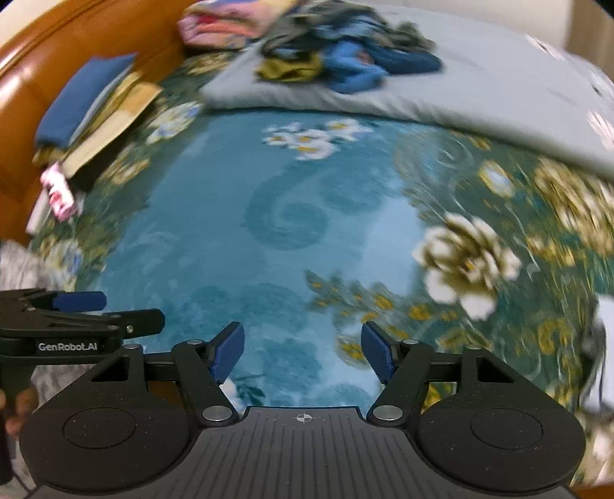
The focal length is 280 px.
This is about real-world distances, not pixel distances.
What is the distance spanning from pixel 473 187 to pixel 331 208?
25.0 cm

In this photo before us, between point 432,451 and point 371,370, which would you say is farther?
point 371,370

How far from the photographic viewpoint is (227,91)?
64.2 centimetres

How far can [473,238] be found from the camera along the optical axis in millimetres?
381

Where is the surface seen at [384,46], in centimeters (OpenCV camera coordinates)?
(20.0, -52.5, 58.9)

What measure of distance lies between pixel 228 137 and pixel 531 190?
0.658 meters

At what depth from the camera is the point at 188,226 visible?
50.3 cm

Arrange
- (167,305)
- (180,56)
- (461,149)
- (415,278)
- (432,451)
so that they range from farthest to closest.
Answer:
(180,56) > (461,149) > (167,305) > (415,278) > (432,451)

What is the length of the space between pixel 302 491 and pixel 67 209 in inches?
33.61

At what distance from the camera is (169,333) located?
39.3 centimetres

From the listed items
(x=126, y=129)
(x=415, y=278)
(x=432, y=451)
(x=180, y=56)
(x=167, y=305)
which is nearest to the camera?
(x=432, y=451)

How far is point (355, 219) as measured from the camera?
1.437 feet

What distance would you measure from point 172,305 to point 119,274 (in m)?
0.167

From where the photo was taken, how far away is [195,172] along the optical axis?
0.587m

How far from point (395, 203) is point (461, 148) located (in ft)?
0.685

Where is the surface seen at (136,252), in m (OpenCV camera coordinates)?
(-0.335, 0.002, 0.496)

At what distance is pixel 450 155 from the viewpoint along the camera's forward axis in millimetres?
474

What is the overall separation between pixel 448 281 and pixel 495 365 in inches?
12.40

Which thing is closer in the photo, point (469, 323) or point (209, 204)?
point (469, 323)

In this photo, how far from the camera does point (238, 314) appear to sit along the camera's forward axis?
0.393 metres

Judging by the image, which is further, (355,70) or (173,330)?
(355,70)

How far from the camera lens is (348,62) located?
51.3cm

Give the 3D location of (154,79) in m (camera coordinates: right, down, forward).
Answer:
(-0.653, -0.746, 0.959)
